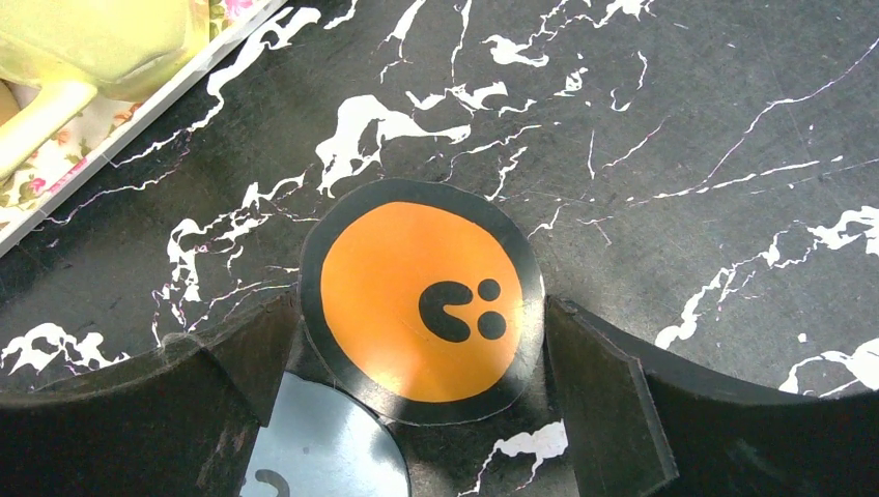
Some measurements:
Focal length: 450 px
If you pull the yellow cup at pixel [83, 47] toward the centre of the photo, on which side of it are you, left or right? right
If the yellow cup were pushed to the right in the image, would it end up nearer the photo's centre? yes
